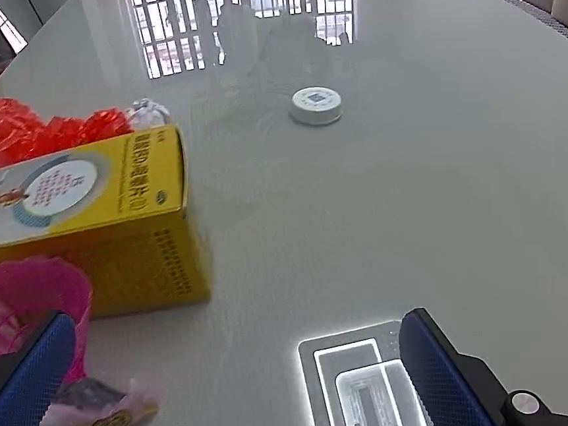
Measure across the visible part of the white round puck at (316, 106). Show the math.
Physical size ≈ 3.7 cm
Opposite edges: (291, 106), (341, 106)
Apparent size = 341 - 291 = 50 px
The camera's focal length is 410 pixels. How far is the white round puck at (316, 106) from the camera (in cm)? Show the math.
Depth = focal length * physical size / apparent size = 410 * 3.7 / 50 = 30.3 cm
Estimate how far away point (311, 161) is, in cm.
26.1
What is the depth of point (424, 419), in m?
0.136
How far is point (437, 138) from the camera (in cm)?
26.2
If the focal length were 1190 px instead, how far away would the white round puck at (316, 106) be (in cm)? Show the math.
Depth = focal length * physical size / apparent size = 1190 * 3.7 / 50 = 88.1 cm
